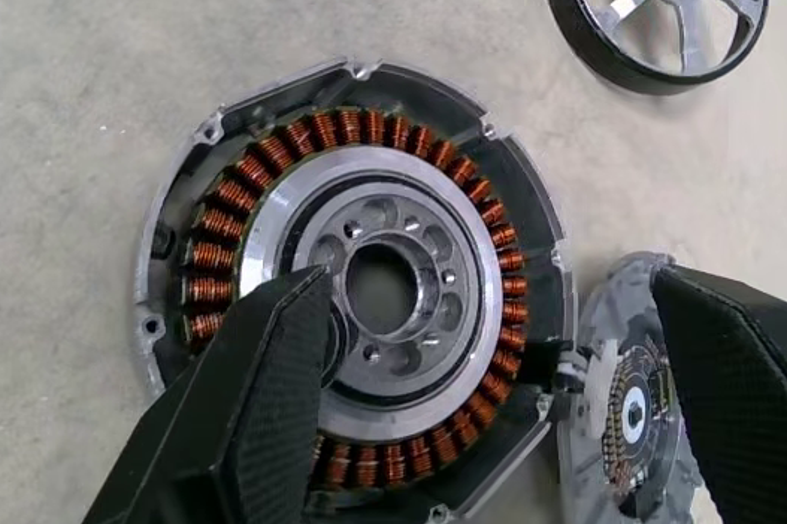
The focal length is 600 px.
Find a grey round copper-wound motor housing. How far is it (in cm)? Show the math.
Pixel: (426, 214)
Edges: (193, 136), (531, 450)
Apparent span = √((531 − 193)² + (450 − 136)²) = 461 px
True span ≈ 8.9 cm
Distance from the camera = focal length × true span / apparent span = 600 × 8.9 / 461 = 11.6 cm
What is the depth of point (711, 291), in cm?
8.4
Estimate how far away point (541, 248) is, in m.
0.142
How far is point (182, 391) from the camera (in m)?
0.066
